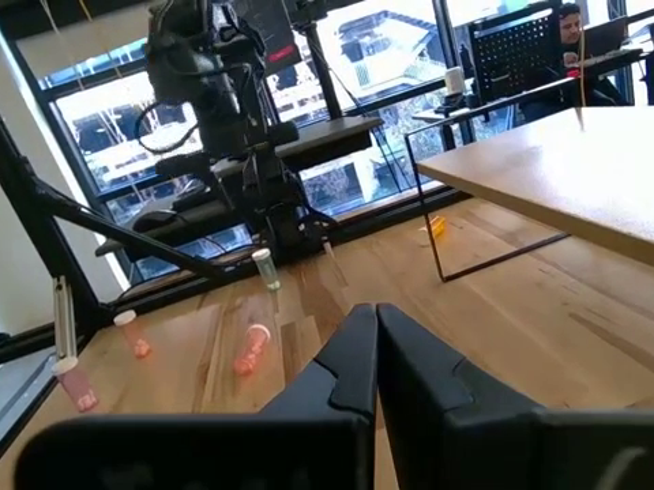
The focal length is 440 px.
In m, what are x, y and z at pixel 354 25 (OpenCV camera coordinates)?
(0.218, -1.705, 3.429)

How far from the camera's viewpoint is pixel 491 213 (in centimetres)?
68.8

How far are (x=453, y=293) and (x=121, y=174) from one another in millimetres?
3431

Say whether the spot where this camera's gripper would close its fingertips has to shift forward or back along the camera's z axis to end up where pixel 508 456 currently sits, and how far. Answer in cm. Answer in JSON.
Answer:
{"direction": "back", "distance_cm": 6.7}

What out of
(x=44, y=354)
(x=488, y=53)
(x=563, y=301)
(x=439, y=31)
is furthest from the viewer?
(x=439, y=31)

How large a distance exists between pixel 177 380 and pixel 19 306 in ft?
10.365

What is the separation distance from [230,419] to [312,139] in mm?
1130

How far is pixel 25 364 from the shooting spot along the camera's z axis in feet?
2.480

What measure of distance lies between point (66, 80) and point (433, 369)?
380.9 cm

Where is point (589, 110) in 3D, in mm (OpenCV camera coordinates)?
(283, -145, 470)

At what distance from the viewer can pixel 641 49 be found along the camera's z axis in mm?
2344

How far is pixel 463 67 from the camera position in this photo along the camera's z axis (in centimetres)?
264.4

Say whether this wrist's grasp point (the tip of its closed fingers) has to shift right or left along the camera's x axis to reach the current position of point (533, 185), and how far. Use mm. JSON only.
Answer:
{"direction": "right", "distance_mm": 127}

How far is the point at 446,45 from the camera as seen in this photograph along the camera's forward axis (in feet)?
11.302

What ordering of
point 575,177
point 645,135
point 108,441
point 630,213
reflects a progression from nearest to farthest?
point 108,441
point 630,213
point 575,177
point 645,135

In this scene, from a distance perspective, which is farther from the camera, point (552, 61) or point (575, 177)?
point (552, 61)

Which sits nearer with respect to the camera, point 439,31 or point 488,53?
point 488,53

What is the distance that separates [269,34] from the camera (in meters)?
1.106

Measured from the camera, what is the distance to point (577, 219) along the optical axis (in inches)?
9.06

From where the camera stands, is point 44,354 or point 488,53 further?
point 488,53

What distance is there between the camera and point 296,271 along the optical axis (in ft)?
2.342

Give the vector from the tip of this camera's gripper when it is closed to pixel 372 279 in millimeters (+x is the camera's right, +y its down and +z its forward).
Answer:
(48, 28, 486)

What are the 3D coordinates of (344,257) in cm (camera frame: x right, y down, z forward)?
(2.7, 2.0, 70.1)

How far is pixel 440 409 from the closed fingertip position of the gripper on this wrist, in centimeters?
4.9

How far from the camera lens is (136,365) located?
57.8cm

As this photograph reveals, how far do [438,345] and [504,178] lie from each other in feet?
0.927

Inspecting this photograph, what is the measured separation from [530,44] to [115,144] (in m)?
2.862
